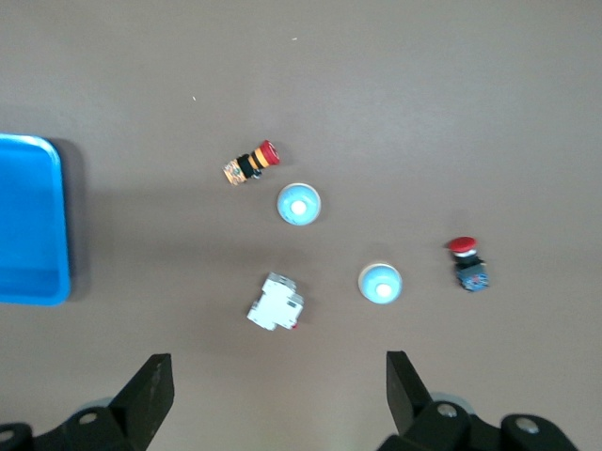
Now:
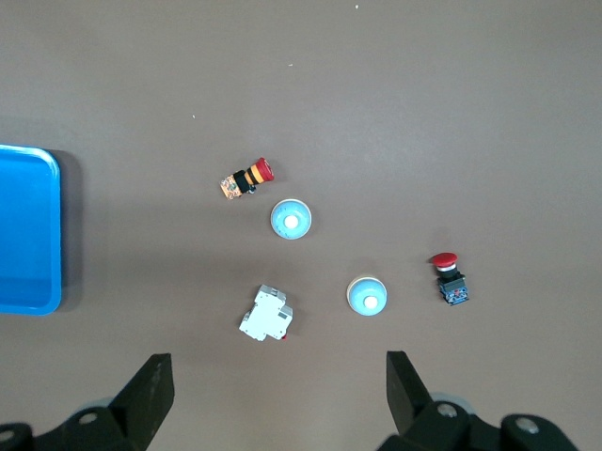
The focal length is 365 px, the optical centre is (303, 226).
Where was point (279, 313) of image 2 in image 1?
[289, 302]
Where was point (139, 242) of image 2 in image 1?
[144, 231]
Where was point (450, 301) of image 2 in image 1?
[467, 287]
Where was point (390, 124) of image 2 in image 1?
[403, 100]
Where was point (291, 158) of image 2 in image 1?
[297, 139]
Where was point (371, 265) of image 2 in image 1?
[384, 251]
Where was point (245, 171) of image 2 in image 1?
[248, 155]
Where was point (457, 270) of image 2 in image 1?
[476, 255]
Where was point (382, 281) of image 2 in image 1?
[396, 267]
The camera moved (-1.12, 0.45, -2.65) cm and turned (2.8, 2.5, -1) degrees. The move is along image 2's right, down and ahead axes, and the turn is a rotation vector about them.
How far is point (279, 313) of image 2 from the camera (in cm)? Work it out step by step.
Same point in image 1: (289, 302)
Lens distortion: small
With the camera's turn undone = (289, 302) rotated by (-2.8, -2.5, 1) degrees = (271, 321)
Disparity in x = 271 - 279 = -8 px, too small to triangulate
Depth by eye ≈ 57.0 cm
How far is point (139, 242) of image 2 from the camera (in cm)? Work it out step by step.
Same point in image 1: (144, 231)
Lens distortion: small
With the camera's turn undone = (144, 231) rotated by (-2.8, -2.5, 1) degrees = (124, 246)
Disparity in x = 124 - 139 = -15 px
Pixels from centre = 124 - 303 = -179 px
Depth = (focal length · move right - pixels from centre · move ahead) / disparity = (365 · (-1.12) - (-179) · (-2.65)) / (-15) = (-408.8 - 474.35) / (-15) = -883.15 / (-15) = 58.9 cm
